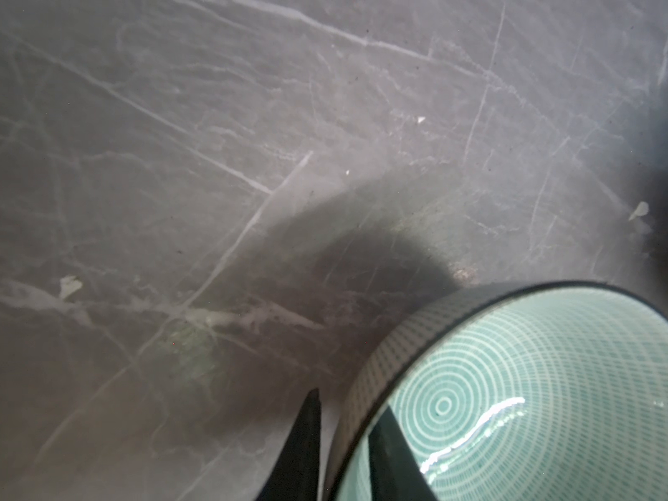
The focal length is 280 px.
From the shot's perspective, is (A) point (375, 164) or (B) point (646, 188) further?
(B) point (646, 188)

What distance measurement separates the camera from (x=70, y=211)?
9.4 cm

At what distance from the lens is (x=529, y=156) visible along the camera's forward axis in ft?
0.400

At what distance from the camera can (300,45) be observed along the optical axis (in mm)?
100

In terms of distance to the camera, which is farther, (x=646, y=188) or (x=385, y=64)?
(x=646, y=188)

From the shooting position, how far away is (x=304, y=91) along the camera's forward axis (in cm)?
10.2

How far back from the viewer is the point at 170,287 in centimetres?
10.2

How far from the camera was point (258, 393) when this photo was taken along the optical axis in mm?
113

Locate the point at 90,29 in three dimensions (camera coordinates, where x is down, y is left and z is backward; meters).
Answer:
(-0.064, 0.076, -0.089)

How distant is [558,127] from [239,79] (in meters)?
0.137

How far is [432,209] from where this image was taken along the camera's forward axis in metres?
0.117

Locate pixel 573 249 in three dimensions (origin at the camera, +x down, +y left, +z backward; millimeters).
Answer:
(0, -117, -132)

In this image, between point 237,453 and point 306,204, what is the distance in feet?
0.314

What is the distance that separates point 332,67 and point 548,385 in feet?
0.473

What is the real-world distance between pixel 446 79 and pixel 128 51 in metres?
0.113

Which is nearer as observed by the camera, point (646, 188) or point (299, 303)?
point (299, 303)

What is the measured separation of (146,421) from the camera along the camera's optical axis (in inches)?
4.20

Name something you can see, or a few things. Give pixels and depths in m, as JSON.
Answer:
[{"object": "ringed bowl", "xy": [540, 391], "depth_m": 0.112}]
